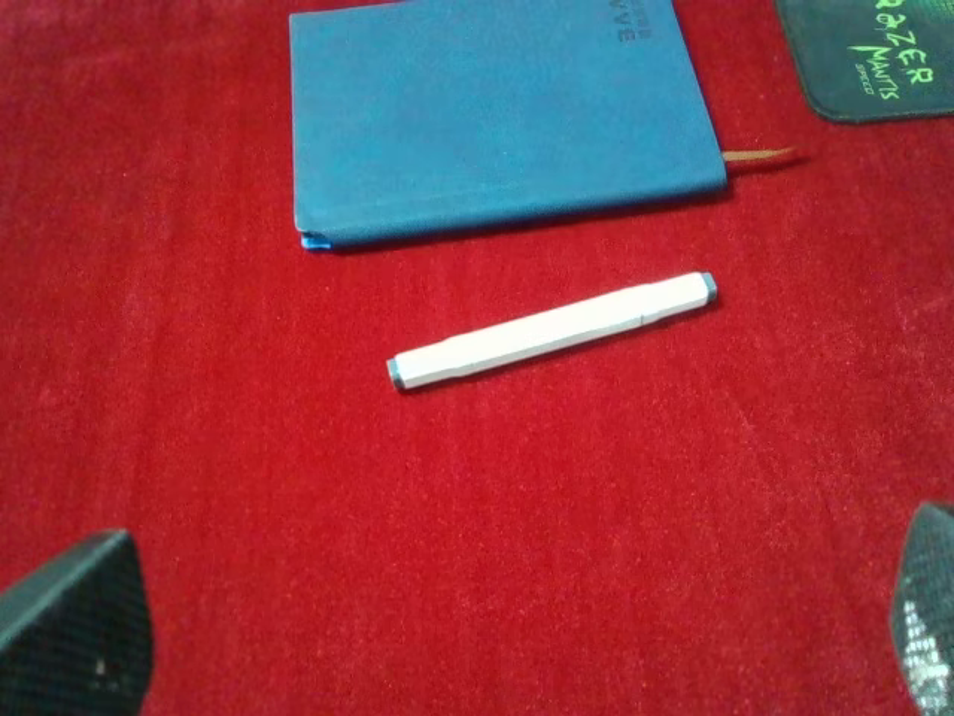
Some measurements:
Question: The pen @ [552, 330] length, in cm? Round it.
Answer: about 15cm

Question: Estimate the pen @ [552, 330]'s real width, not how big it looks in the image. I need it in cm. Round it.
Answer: about 2cm

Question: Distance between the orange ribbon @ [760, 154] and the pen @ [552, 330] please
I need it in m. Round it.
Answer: about 0.14m

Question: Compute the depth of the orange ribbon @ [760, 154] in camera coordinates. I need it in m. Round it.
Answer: about 0.45m

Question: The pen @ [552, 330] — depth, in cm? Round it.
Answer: about 40cm

